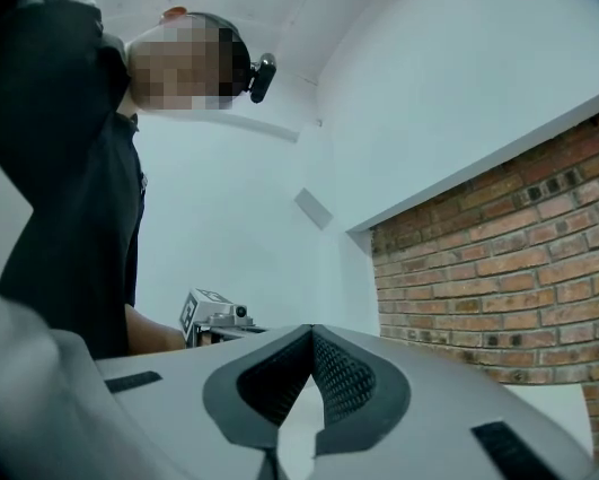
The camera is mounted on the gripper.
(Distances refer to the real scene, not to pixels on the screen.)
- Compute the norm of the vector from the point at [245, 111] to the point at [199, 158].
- Estimated: 488 mm.
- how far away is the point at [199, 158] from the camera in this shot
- Depth: 846 mm.
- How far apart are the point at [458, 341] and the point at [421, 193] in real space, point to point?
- Roughly 550 mm in a straight line.
